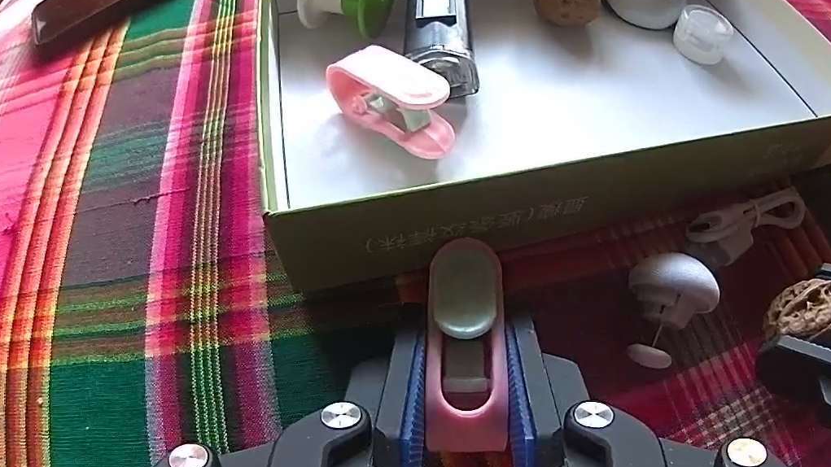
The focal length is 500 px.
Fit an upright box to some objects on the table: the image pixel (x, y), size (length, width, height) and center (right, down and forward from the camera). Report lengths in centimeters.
white cable: [785, 208]; [5.9, 1.1, 1.7]; [11.1, -0.3, 14.0] cm

